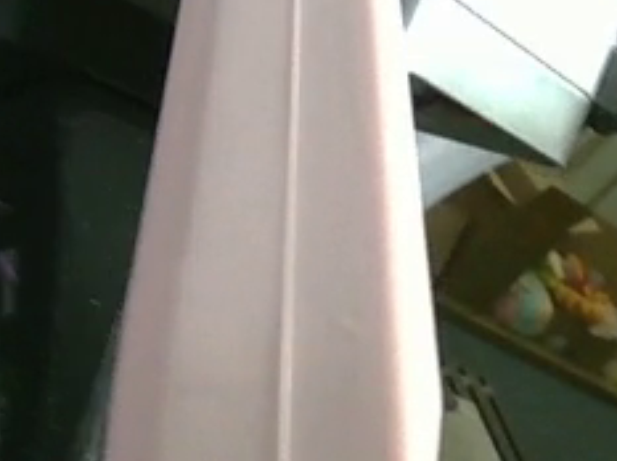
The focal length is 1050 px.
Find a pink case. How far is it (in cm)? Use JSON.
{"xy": [271, 449], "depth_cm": 6.3}
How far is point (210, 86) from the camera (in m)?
0.081
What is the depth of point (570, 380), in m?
3.700
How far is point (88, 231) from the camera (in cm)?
15.3
